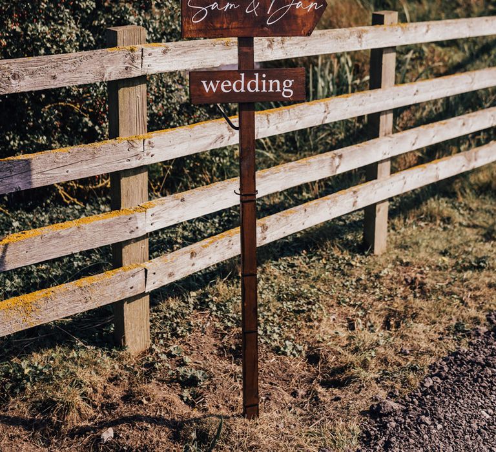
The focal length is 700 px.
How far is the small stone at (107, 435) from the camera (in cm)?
355.3
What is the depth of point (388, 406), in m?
3.828
